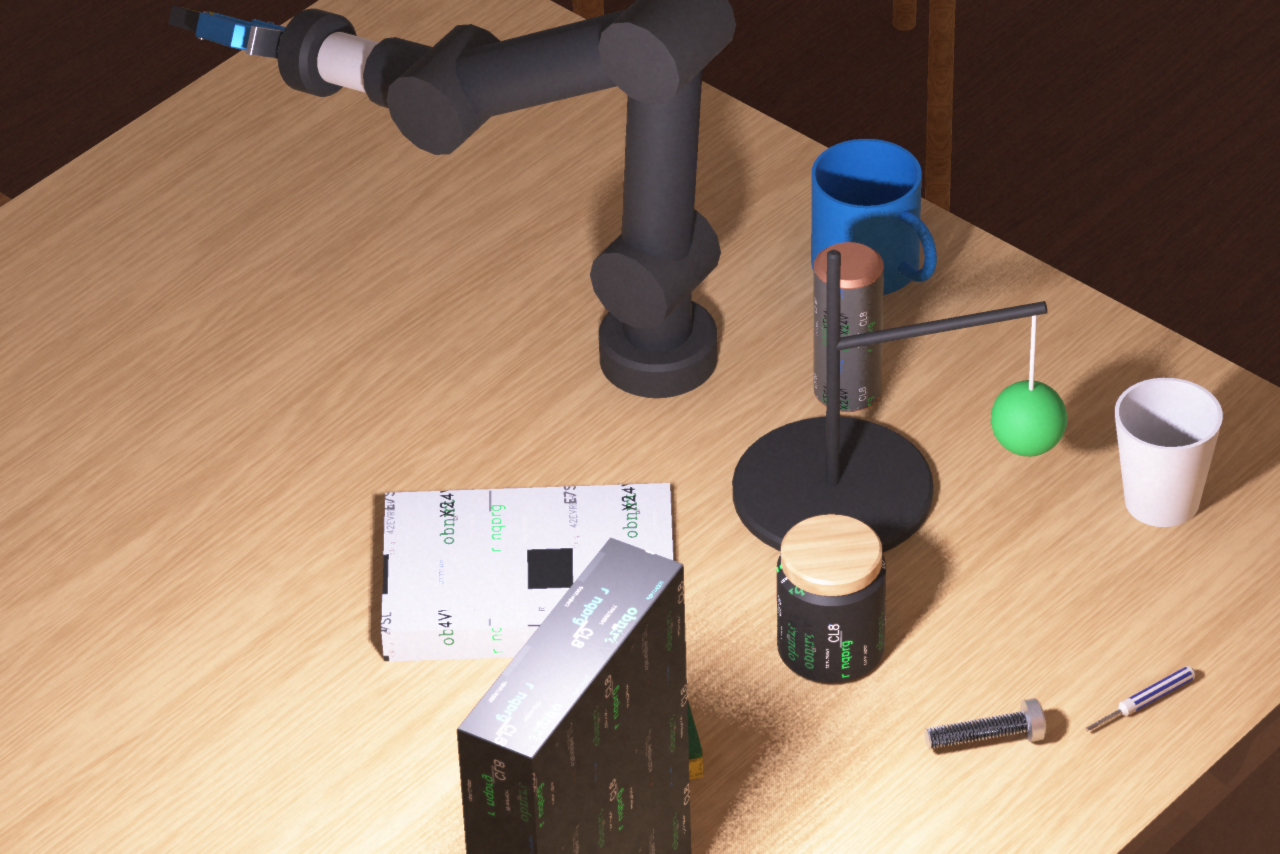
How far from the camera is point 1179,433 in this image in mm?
3312

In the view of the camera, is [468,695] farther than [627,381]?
No

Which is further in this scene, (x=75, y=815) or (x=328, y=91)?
(x=328, y=91)

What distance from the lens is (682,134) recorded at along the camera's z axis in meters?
3.26

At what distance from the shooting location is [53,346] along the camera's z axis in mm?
3487

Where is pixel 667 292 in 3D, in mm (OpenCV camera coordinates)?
(21, -102, 3345)

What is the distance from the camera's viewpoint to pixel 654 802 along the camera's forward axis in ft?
9.65

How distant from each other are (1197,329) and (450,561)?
1.76 metres

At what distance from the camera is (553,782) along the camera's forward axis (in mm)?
2770

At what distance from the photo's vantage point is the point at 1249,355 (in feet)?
15.72

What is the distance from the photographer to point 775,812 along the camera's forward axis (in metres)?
3.10

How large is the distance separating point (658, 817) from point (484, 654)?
0.992 feet

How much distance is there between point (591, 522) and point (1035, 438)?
1.099 ft

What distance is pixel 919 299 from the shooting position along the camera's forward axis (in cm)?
350.2

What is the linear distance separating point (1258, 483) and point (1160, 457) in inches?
5.05

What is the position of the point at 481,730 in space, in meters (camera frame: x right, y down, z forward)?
(-0.099, 0.189, 2.744)

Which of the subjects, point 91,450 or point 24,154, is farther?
point 24,154
